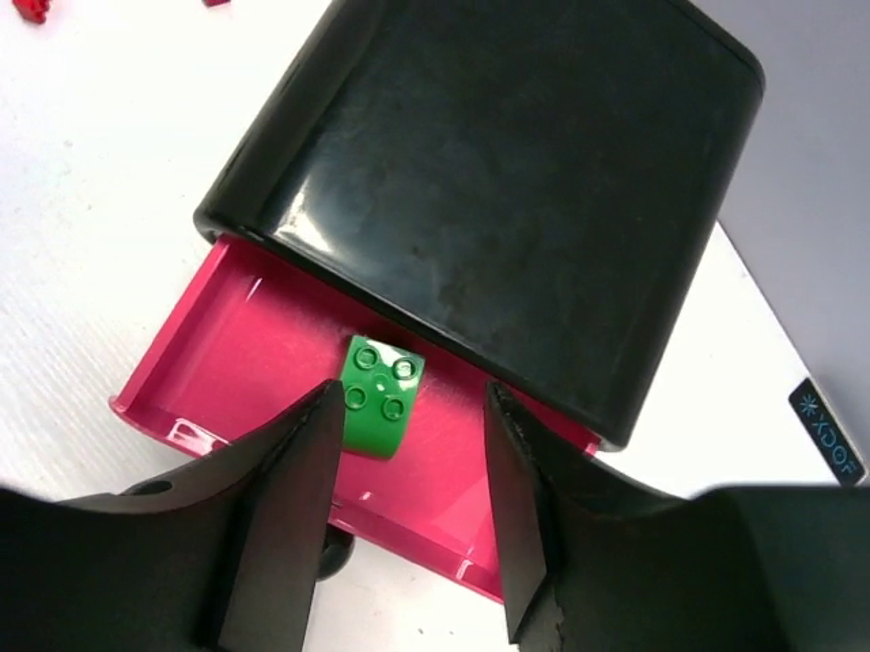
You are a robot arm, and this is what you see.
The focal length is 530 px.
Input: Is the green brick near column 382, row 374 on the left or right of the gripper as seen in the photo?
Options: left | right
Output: left
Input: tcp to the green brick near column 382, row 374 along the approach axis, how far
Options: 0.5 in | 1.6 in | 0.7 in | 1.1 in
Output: 1.6 in
